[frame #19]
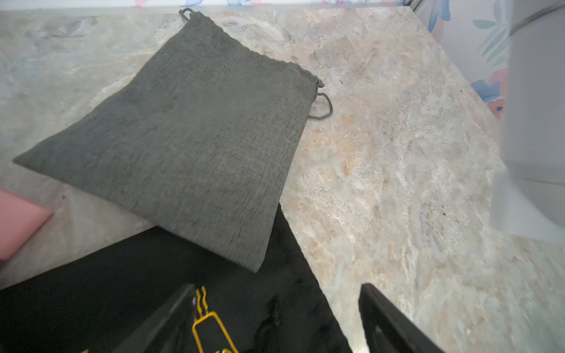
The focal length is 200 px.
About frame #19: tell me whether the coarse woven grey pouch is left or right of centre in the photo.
Left.
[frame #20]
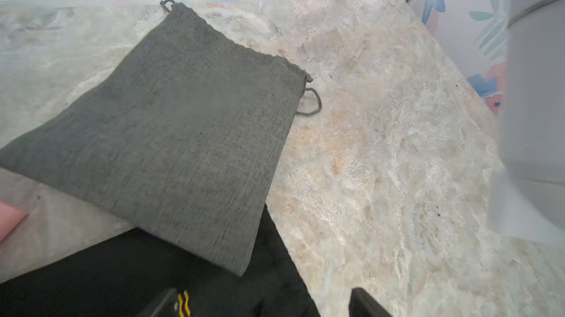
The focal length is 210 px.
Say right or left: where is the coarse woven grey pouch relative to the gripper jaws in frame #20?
Left.
